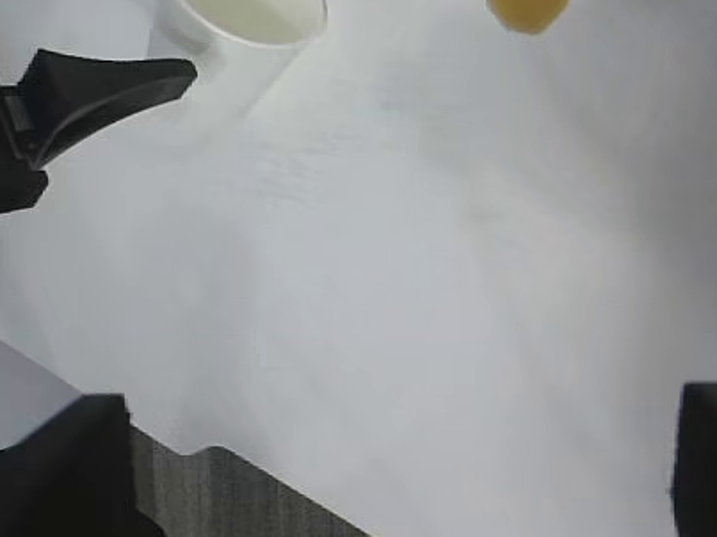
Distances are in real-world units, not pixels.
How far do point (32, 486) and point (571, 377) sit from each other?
270 millimetres

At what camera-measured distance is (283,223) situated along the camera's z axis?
446 millimetres

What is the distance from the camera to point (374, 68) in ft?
1.272

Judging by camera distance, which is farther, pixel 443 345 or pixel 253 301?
pixel 253 301

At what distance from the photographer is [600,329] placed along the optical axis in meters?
0.329

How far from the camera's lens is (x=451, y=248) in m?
0.373

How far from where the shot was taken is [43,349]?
26.01 inches

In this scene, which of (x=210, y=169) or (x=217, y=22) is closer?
(x=217, y=22)

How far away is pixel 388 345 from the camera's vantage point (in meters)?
0.407

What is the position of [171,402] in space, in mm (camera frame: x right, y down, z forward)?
(-110, 79, 549)

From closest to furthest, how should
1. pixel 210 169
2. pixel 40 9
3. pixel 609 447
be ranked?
pixel 609 447 < pixel 210 169 < pixel 40 9

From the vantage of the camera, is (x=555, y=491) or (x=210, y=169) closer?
(x=555, y=491)

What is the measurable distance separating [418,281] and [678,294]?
116mm

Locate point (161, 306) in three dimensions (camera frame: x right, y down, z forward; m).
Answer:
(-0.116, 0.022, 0.541)

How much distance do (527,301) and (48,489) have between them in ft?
0.889

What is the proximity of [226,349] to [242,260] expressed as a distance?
0.055 m

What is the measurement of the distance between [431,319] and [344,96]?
10.6cm

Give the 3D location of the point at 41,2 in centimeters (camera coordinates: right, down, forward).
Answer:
(-20.1, -16.9, 58.1)

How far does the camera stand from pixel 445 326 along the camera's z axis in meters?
0.380

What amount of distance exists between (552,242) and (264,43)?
138 millimetres

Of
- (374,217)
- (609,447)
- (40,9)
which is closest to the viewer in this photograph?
(609,447)

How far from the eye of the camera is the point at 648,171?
30.6 cm

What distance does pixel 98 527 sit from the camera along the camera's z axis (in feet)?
0.361
